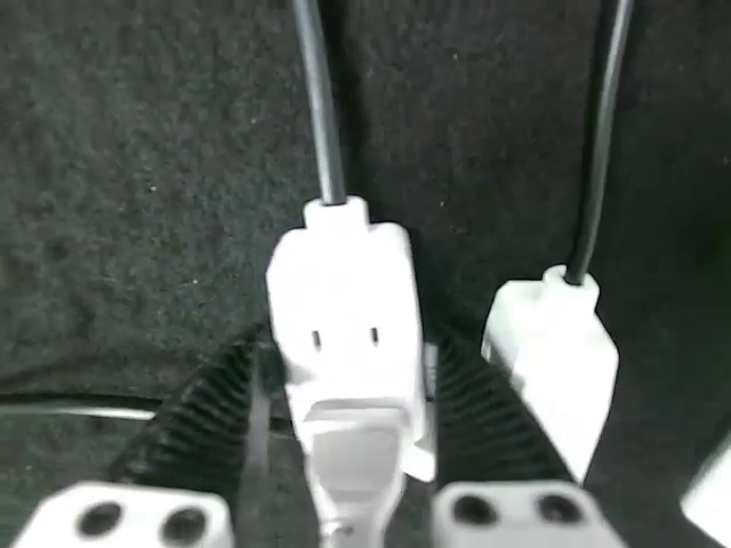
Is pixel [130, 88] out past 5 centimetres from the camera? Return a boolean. True
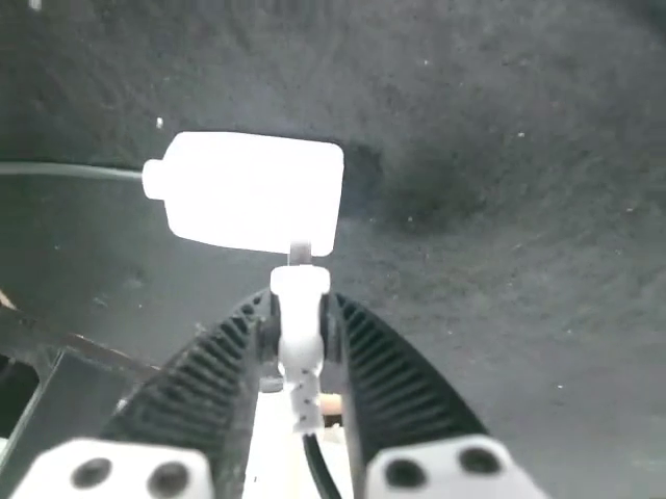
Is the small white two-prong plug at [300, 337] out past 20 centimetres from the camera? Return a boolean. False
